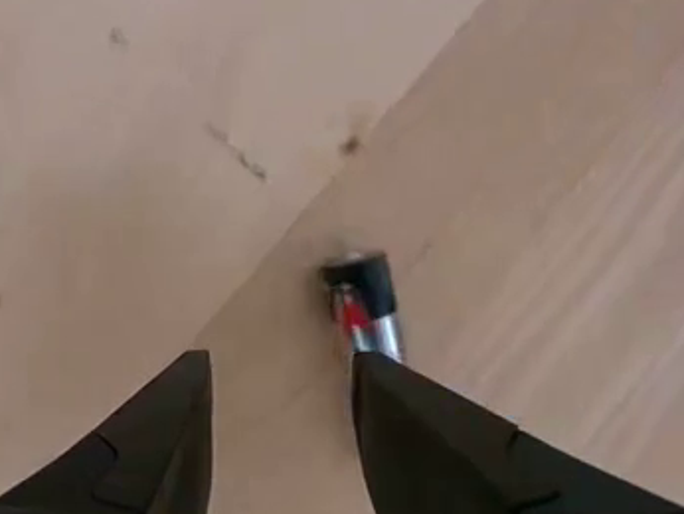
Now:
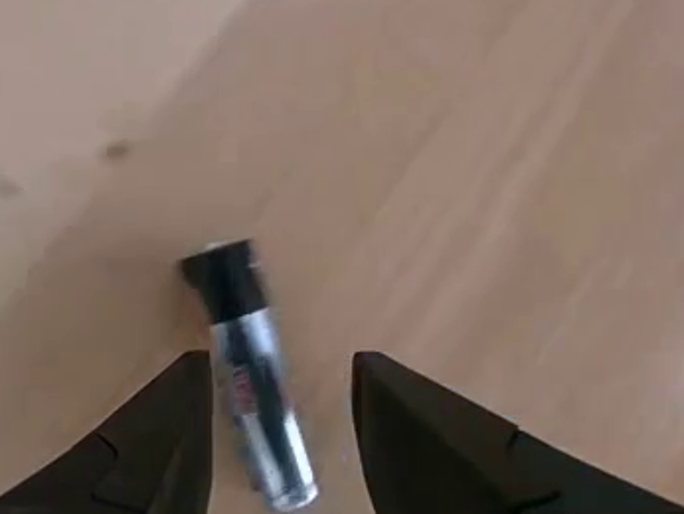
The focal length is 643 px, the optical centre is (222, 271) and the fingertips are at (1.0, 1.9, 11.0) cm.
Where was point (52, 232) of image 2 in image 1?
[291, 215]
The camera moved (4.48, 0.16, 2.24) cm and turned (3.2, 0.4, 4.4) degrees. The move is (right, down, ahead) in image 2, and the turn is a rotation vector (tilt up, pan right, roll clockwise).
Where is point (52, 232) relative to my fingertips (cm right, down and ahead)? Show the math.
Match in image 1: (291, 215)
Lens distortion: small
Without the rotation = (291, 215) rotated by (-3.2, -0.4, -4.4) degrees = (283, 246)
Shift in x = 283 − 52 = 231 px
Pixels from centre = 283 − 222 = 61 px
Depth = (focal length × move right − pixels from centre × move ahead) / shift = (643 × 4.48 − 61 × 2.24) / 231 = (2880.64 − 136.64) / 231 = 2744 / 231 = 11.9 cm
Right of the camera = (x − centre x) × depth / focal length = (52 − 222) × 11.9 / 643 = -3.1 cm
Down from the camera = (y − centre y) × depth / focal length = (232 − 271) × 11.9 / 643 = -0.7 cm
From the fingertips = (right, down, depth) − fingertips = (-3.1, -0.7, 11.9) − (1.0, 1.9, 11.0) = (-4.1, -2.6, 0.9) cm
Between the fingers? no
